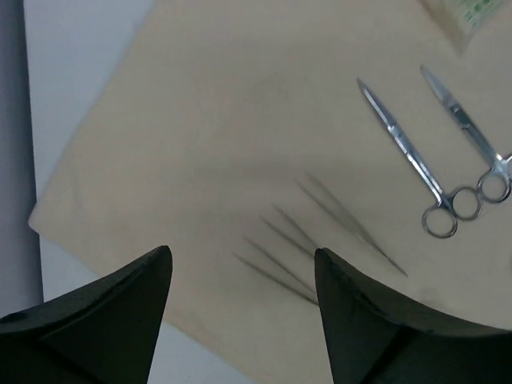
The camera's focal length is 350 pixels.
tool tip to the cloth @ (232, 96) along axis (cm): 18.4
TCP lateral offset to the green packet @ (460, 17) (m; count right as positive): +0.163
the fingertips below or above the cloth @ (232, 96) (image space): below
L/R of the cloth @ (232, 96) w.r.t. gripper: left
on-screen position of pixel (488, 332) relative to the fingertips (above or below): below
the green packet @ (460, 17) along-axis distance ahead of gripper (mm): 210
